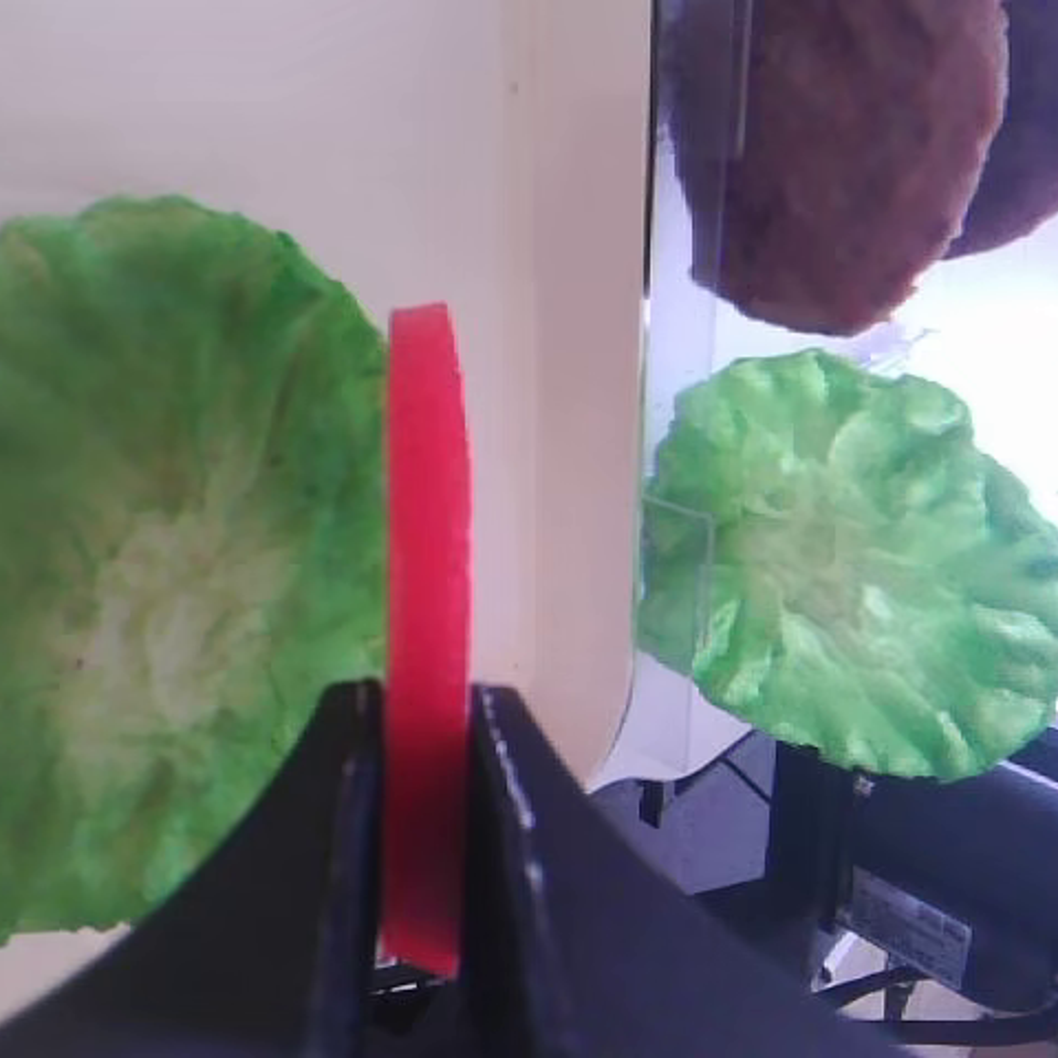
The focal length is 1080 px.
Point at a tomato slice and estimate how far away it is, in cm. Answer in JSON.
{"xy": [428, 450], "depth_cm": 10.1}
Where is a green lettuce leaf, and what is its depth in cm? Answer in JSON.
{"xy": [860, 585], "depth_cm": 27.6}
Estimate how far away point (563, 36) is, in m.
0.215
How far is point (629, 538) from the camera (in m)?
0.253
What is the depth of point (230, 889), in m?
0.077
